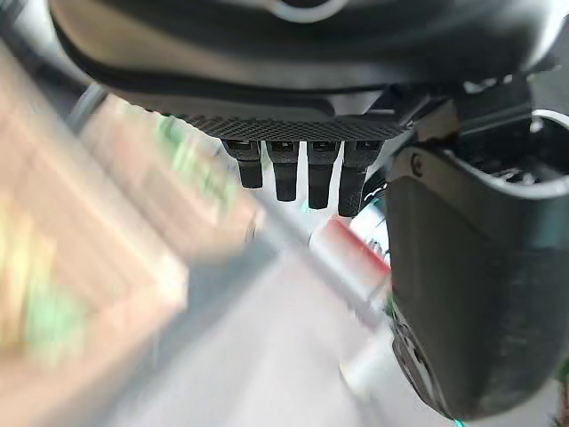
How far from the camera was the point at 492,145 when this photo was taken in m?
0.051

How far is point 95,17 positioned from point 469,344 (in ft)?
0.325

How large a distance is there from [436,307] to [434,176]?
0.035m

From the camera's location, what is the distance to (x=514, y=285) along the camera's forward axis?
0.050 m

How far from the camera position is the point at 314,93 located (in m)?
0.052

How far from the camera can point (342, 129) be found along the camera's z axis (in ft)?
0.231

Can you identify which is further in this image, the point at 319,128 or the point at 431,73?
the point at 319,128

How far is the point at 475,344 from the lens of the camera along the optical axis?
0.063 meters

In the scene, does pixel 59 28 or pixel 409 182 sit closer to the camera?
pixel 59 28

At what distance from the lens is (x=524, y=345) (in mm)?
56

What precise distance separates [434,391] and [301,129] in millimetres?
91

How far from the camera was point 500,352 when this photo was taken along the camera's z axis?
59 mm

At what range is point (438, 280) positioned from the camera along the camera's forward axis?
0.214 feet

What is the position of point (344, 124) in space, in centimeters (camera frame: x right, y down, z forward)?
(1.1, -2.4, 6.5)

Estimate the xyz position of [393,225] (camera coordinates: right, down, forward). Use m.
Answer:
(0.027, 0.001, 0.077)

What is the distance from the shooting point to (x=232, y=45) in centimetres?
4.3

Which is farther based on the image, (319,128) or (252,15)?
(319,128)

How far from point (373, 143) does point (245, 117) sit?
6.2 cm

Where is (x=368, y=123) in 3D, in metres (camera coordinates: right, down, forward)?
(0.017, -0.023, 0.063)

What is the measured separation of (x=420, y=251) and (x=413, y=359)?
0.046 meters
